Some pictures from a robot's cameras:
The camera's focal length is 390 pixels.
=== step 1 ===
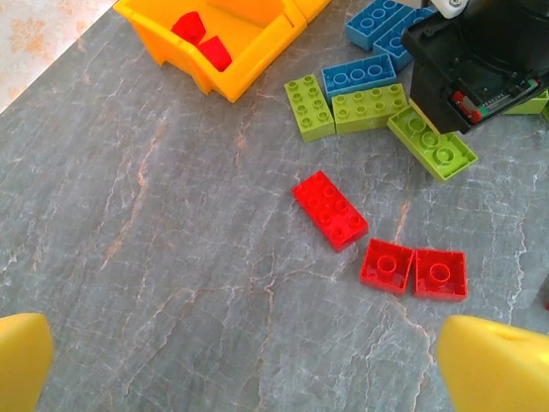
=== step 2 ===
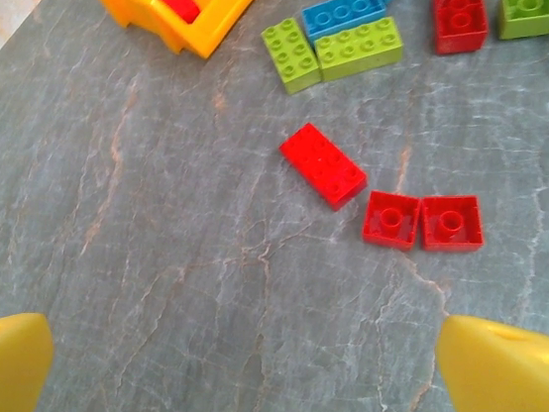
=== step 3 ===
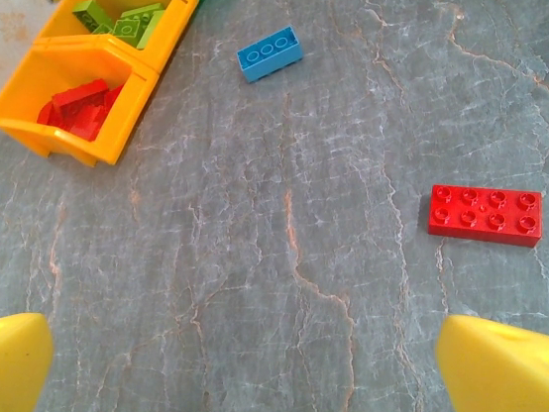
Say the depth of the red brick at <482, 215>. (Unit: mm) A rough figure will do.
258

